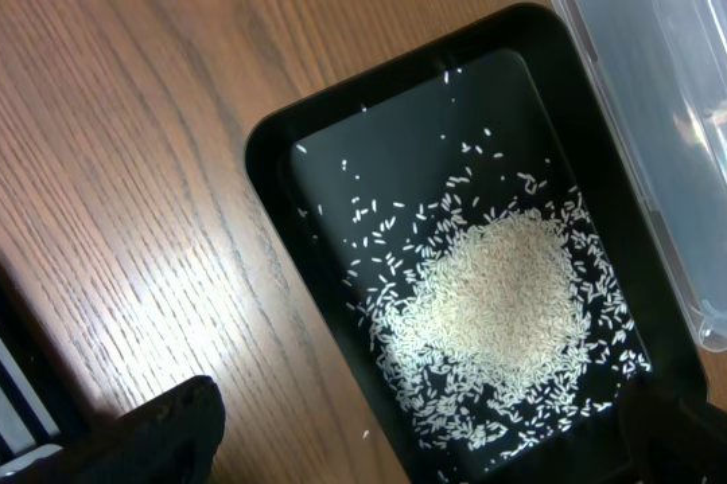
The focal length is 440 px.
Is the black tray seen at x=514, y=54 inside 0.15m of the manipulator's finger tips? Reply YES or NO. -> NO
